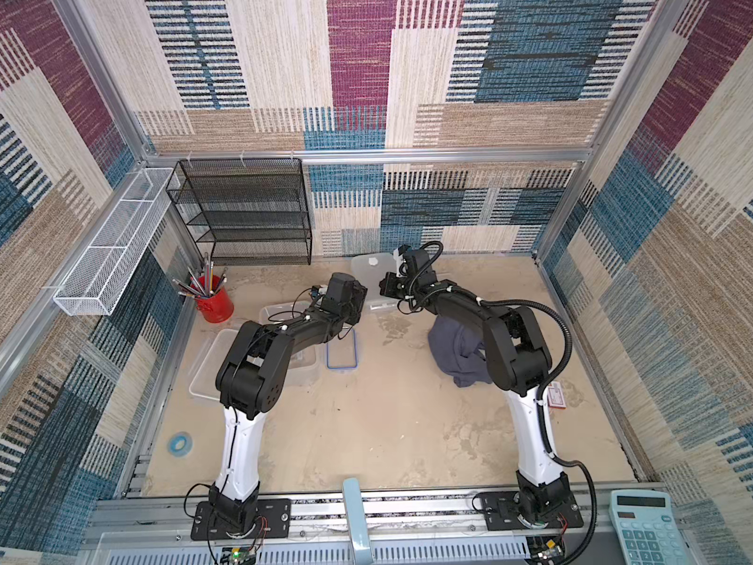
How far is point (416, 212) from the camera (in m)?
1.13
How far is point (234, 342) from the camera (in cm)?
58.5
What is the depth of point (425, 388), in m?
0.93
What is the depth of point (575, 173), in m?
1.02
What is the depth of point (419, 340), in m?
1.03
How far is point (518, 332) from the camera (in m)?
0.66
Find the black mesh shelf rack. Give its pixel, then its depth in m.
(246, 207), 1.104 m
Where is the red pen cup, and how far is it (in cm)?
(215, 303), 101.2 cm
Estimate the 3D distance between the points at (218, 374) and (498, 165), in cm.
90.7
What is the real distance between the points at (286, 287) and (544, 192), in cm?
85.4
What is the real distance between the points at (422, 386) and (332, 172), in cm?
64.2
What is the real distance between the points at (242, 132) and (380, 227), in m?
0.50
